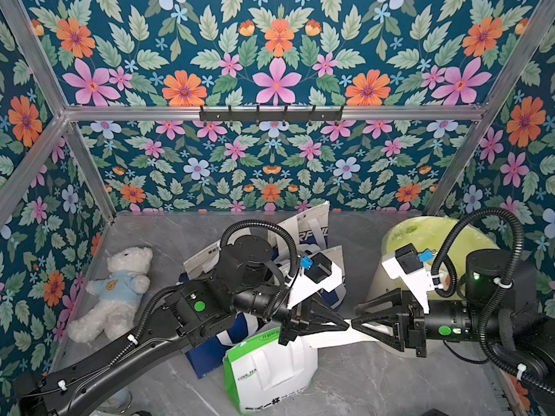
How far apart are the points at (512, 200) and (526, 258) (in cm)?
15.7
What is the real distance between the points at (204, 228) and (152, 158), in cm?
29.0
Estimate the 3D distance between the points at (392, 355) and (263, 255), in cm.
62.8
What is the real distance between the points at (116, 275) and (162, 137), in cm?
43.8
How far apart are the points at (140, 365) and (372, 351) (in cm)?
68.1
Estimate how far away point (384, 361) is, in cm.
88.6
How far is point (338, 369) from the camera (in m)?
0.875
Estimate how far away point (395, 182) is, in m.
1.168
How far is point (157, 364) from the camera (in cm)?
45.2
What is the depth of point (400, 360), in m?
0.894
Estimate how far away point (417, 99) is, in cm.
93.6
